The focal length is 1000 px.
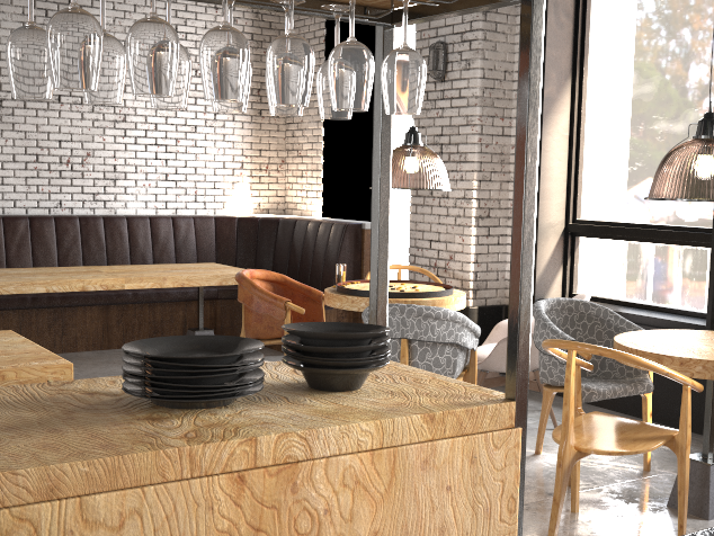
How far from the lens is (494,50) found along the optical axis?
24.5 feet

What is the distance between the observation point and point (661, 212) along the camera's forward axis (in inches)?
267

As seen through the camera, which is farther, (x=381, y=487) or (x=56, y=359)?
(x=56, y=359)

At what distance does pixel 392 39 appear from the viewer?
2.67 m

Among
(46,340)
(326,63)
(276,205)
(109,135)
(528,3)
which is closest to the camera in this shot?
(528,3)

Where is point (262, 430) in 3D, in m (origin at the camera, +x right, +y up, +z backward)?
(-0.18, -0.32, -1.95)

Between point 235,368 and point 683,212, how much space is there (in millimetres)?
5196

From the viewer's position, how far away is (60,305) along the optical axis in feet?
27.8

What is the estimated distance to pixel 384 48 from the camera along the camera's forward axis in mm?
2660

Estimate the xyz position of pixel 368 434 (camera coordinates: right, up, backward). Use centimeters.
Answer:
(2, -34, -204)

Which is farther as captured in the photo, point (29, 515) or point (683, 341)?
point (683, 341)

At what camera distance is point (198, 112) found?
397 inches

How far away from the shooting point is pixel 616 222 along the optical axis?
7.08m

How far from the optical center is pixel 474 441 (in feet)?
7.16

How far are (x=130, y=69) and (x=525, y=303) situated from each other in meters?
0.98

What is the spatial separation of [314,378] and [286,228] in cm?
737

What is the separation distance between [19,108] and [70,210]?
1.01 metres

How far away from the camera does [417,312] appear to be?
5045 millimetres

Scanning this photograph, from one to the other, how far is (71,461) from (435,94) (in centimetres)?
645

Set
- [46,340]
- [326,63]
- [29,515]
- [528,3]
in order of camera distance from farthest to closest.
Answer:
[46,340], [326,63], [528,3], [29,515]

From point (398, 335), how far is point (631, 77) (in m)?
3.06

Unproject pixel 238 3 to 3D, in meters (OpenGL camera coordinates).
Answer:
(-0.27, 0.61, -2.34)
